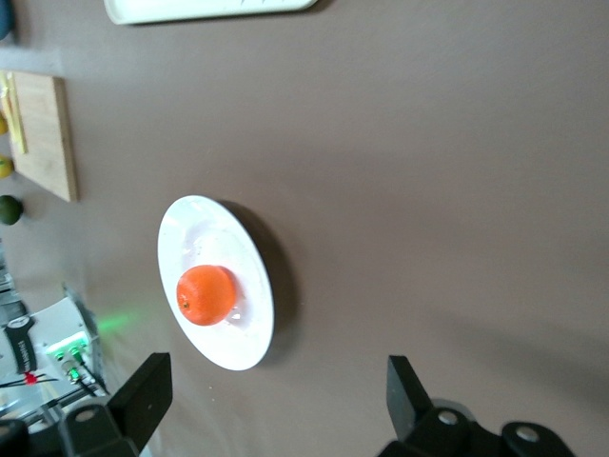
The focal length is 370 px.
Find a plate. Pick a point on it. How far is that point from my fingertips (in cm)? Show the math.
Where the fingertips would meet: at (282, 364), depth ≈ 16.4 cm
Plate: at (200, 232), depth ≈ 47.5 cm
Ahead = object depth − fingertip depth = 47.5 − 16.4 = 31.1 cm
Right of the fingertips ≈ -12.7 cm
Down from the fingertips ≈ -5.6 cm
Straight-line distance = √(ahead² + right² + down²) = √(31.1² + (-12.7)² + (-5.6)²) = 34.1 cm
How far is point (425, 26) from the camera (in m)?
0.260
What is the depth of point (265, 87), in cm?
36.8
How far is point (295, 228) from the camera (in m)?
0.385
